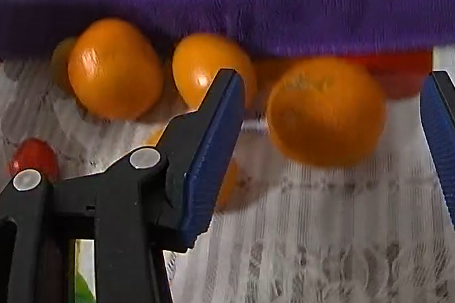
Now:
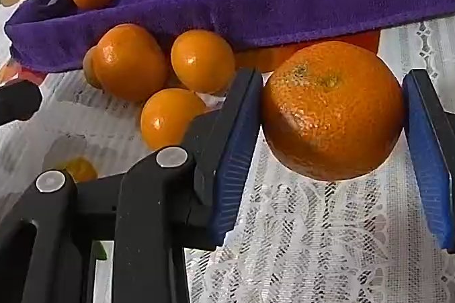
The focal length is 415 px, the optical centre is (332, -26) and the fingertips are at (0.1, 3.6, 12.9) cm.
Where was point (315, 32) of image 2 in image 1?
[356, 46]
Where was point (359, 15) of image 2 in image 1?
[412, 31]
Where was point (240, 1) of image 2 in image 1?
[268, 4]
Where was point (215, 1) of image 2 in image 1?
[234, 1]
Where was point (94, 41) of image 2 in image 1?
[67, 34]
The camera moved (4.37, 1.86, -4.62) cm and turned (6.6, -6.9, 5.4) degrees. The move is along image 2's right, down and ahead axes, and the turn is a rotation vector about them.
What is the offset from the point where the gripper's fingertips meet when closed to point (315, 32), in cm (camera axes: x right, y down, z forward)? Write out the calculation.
Same point in image 1: (356, 46)
Lens distortion: small
Without the rotation = (356, 46) rotated by (-6.6, 6.9, -5.4) degrees = (417, 93)
Shift in x = 417 − 315 = 102 px
Pixels from centre = 417 − 332 = 85 px
Depth = (focal length × move right − pixels from centre × move ahead) / shift = (415 × 4.37 − 85 × (-4.62)) / 102 = (1813.55 − (-392.7)) / 102 = 2206.25 / 102 = 21.6 cm
Right of the camera = (x − centre x) × depth / focal length = (315 − 332) × 21.6 / 415 = -0.9 cm
Down from the camera = (y − centre y) × depth / focal length = (32 − (-26)) × 21.6 / 415 = 3.0 cm
From the fingertips = (right, down, depth) − fingertips = (-0.9, 3.0, 21.6) − (0.1, 3.6, 12.9) = (-1.0, -0.6, 8.7) cm
Between the fingers? no
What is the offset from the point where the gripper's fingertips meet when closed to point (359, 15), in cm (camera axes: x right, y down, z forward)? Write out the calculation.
Same point in image 1: (412, 31)
Lens distortion: small
Without the rotation = (412, 31) rotated by (-6.6, 6.9, -5.4) degrees = (475, 73)
Shift in x = 475 − 359 = 116 px
Pixels from centre = 475 − 332 = 143 px
Depth = (focal length × move right − pixels from centre × move ahead) / shift = (415 × 4.37 − 143 × (-4.62)) / 116 = (1813.55 − (-660.66)) / 116 = 2474.21 / 116 = 21.3 cm
Right of the camera = (x − centre x) × depth / focal length = (359 − 332) × 21.3 / 415 = 1.4 cm
Down from the camera = (y − centre y) × depth / focal length = (15 − (-26)) × 21.3 / 415 = 2.1 cm
From the fingertips = (right, down, depth) − fingertips = (1.4, 2.1, 21.3) − (0.1, 3.6, 12.9) = (1.3, -1.5, 8.4) cm
Between the fingers? no
